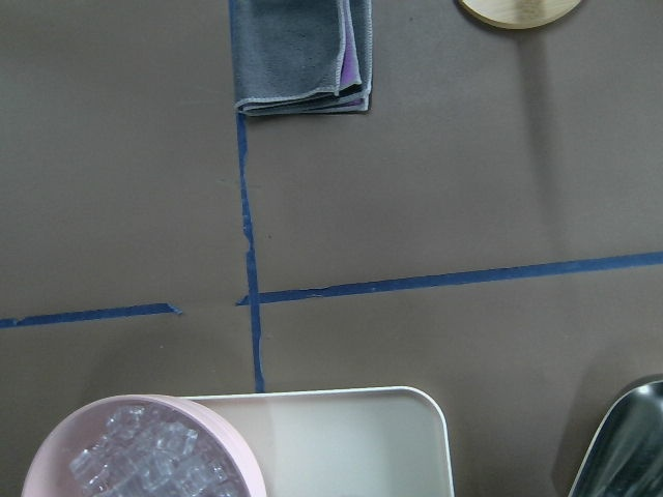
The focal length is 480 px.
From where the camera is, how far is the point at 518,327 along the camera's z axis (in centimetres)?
40.6

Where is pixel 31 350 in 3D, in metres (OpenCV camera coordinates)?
(-0.317, 0.109, 0.504)

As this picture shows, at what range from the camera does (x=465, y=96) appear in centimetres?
43.2

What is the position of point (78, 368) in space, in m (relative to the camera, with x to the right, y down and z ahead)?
(-0.261, 0.124, 0.490)

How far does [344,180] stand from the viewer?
1.473 feet

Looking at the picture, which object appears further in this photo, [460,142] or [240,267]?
[240,267]

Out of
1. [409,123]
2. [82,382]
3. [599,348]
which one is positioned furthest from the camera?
[82,382]

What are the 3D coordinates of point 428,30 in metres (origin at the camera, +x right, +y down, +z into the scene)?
(0.089, -0.201, 0.445)

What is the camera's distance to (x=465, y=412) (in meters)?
0.408

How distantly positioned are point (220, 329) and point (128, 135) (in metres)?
0.227

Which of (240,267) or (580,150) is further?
(240,267)

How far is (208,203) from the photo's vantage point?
47.6 centimetres

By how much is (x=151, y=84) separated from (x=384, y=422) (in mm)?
409

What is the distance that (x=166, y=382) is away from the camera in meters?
0.468

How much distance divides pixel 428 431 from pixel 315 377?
10.8 cm

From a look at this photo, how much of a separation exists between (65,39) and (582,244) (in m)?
0.569

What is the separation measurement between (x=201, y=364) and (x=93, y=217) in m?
0.194

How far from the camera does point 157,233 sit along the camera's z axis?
1.590 ft

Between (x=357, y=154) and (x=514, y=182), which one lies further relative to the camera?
(x=357, y=154)

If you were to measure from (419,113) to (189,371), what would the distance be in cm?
32.8

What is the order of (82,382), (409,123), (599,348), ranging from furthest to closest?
(82,382) → (409,123) → (599,348)

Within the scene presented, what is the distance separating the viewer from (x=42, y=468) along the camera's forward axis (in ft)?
1.266

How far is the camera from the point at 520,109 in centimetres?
42.1
